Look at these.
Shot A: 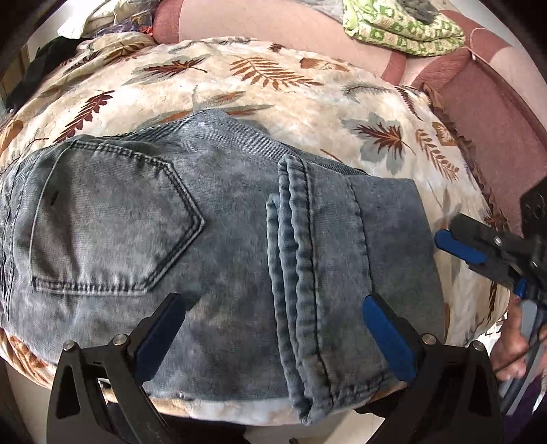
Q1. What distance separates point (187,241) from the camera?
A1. Around 12.2 cm.

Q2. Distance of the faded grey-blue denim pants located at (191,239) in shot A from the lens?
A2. About 12.4 cm.

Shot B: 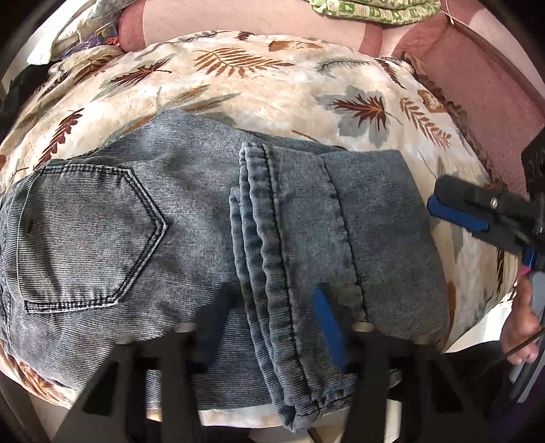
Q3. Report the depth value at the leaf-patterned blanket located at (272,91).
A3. Around 22.4 cm.

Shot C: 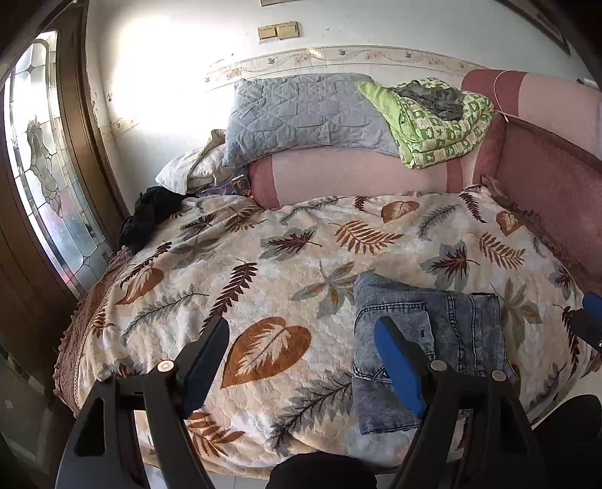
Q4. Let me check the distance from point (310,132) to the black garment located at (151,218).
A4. Around 62.5 cm, point to point.

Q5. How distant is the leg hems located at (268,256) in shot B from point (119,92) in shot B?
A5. 33.3 cm

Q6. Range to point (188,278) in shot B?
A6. Its depth is about 11.3 cm.

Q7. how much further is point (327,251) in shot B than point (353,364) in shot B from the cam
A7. 7.3 cm farther.

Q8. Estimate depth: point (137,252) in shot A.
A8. It's about 10.8 cm away.

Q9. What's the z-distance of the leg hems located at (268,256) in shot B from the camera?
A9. Approximately 12.0 cm.

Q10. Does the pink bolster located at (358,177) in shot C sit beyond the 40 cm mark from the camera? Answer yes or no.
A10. Yes.

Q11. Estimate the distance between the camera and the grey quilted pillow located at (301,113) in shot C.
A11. It's roughly 63.8 cm from the lens.

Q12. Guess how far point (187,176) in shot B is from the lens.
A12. The depth is 13.4 cm.

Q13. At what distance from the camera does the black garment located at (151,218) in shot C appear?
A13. 70.1 cm from the camera.

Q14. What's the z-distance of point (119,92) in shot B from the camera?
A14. Around 19.6 cm.

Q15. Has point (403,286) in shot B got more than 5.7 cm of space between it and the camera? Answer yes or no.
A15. Yes.

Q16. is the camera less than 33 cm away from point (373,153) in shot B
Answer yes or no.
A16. Yes.

